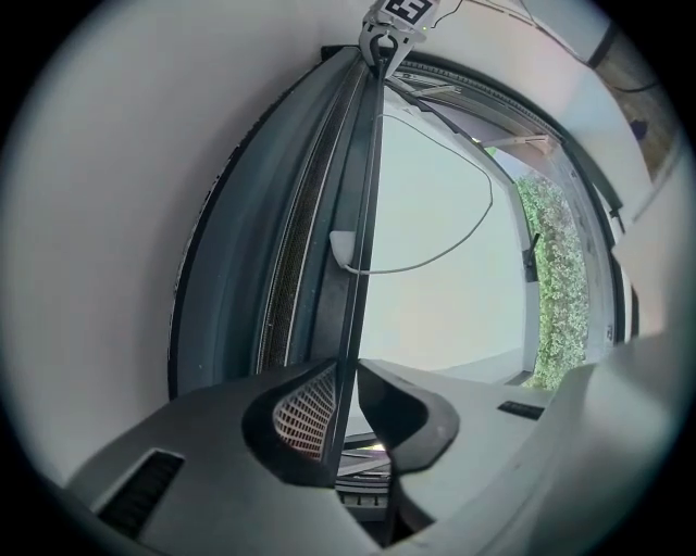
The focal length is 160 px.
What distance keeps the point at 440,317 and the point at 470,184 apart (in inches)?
17.39

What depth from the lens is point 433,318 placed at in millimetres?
240

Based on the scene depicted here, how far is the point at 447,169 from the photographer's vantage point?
0.330 metres

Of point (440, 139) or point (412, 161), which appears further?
point (440, 139)

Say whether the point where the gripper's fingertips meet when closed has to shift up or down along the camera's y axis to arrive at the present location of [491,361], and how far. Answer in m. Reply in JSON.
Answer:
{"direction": "down", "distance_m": 0.129}

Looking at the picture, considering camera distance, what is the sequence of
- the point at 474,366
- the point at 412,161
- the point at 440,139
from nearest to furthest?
the point at 474,366
the point at 412,161
the point at 440,139

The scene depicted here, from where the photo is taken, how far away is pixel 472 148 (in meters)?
0.413

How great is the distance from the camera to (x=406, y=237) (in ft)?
0.810

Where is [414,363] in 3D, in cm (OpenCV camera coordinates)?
(9.7, 12.8, 21.6)

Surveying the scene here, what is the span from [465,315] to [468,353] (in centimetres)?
7.3

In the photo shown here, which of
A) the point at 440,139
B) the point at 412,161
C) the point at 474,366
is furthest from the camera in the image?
the point at 440,139

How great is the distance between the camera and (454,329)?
0.248 meters

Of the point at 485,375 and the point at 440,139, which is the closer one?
the point at 485,375

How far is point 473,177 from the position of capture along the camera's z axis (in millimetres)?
409

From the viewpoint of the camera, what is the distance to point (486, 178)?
1.433 ft

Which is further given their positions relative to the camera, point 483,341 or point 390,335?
point 483,341

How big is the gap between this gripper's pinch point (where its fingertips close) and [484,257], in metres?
0.373

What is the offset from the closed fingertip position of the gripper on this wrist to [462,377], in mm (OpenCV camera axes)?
(201, 131, 127)

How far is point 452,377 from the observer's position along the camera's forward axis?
0.757 ft

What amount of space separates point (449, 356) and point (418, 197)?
0.951ft

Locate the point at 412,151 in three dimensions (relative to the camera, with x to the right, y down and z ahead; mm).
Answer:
(142, -280, 300)

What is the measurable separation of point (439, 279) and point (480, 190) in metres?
0.412

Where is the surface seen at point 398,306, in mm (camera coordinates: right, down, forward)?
(70, 42, 224)

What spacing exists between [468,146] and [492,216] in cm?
28.0

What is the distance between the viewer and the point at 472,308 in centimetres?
27.0

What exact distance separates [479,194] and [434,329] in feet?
1.503
